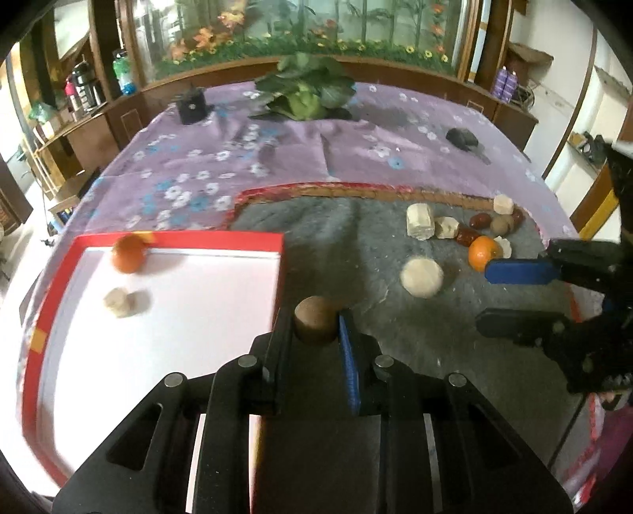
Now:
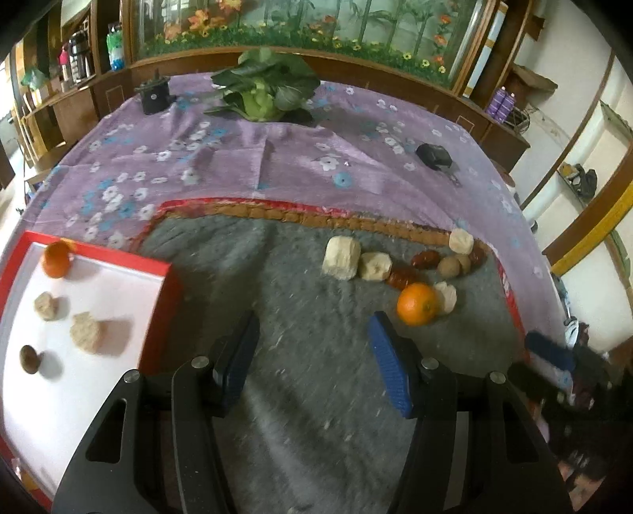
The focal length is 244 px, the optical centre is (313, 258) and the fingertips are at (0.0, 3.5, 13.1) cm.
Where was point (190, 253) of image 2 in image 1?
[285, 231]
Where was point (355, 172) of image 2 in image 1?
[405, 157]
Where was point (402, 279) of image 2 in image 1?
[468, 235]
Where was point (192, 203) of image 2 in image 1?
[274, 189]
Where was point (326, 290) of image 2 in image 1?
[412, 250]
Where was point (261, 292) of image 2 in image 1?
[360, 257]
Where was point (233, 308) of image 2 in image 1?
[339, 272]
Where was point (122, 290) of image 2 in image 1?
[222, 271]
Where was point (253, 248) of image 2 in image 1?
[345, 221]
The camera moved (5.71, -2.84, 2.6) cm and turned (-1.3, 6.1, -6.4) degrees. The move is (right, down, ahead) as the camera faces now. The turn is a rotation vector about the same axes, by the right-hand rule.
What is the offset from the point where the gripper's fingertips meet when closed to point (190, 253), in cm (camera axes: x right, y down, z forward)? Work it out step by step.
In image 1: (285, 231)
Lens distortion: too large to triangulate
Depth by eye ≈ 18.3 cm
Right of the camera ≈ -10.1 cm
Down from the camera ≈ -0.4 cm
From the fingertips = (right, down, depth) − fingertips = (-10.1, -0.4, 18.3) − (0.0, 3.5, 13.1) = (-10.1, -3.9, 5.2) cm
Between the fingers? no
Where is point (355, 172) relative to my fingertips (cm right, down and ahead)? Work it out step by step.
In image 1: (405, 157)
Lens distortion: too large to triangulate
Depth by eye ≈ 26.7 cm
Right of the camera ≈ 4.8 cm
Down from the camera ≈ -9.9 cm
From the fingertips = (right, down, depth) − fingertips = (4.8, -9.9, 26.7) − (0.0, 3.5, 13.1) = (4.8, -13.4, 13.6) cm
Between the fingers? no
